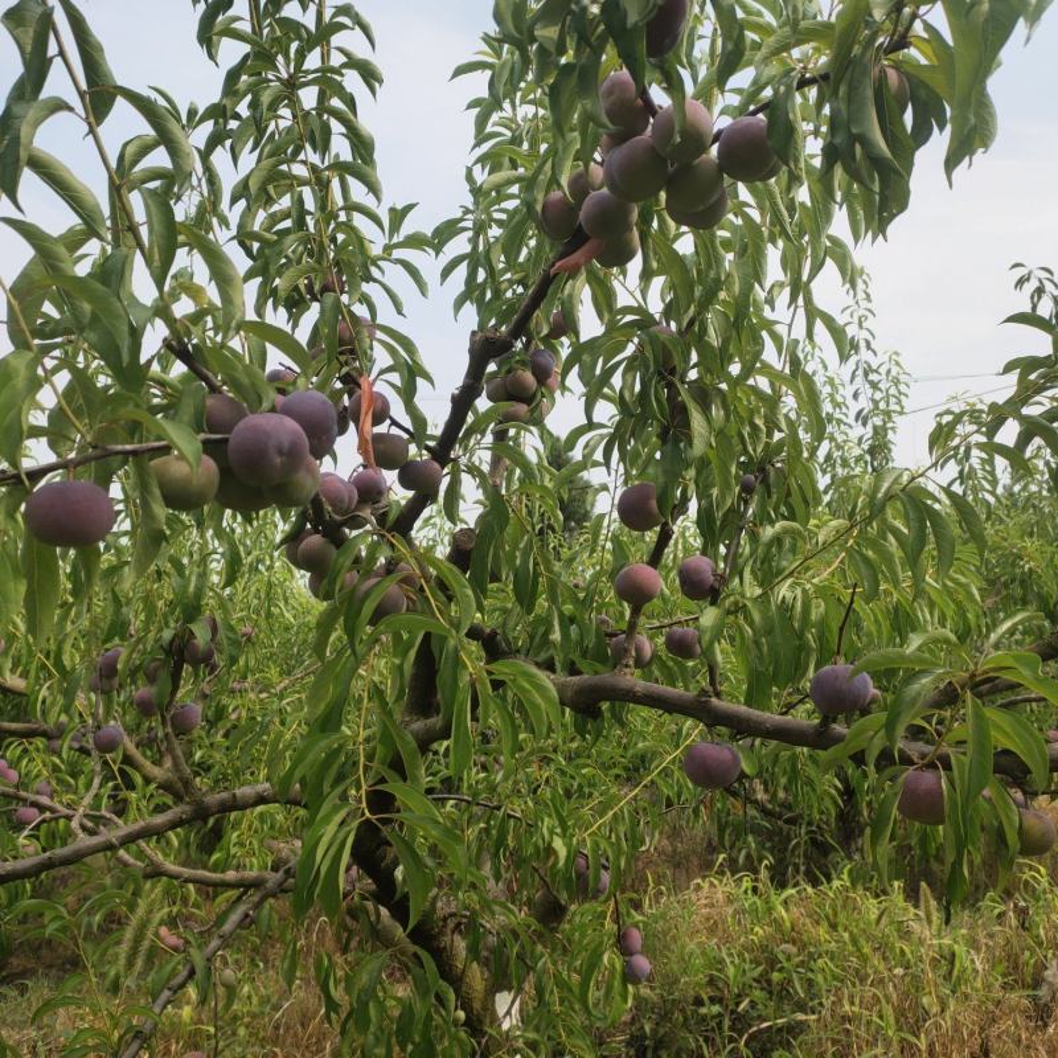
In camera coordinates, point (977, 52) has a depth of 808mm.
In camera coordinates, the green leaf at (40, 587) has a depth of 895mm.
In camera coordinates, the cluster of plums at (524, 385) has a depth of 1653mm.
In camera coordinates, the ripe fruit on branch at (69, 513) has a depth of 824mm.
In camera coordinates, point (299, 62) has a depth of 1408mm.
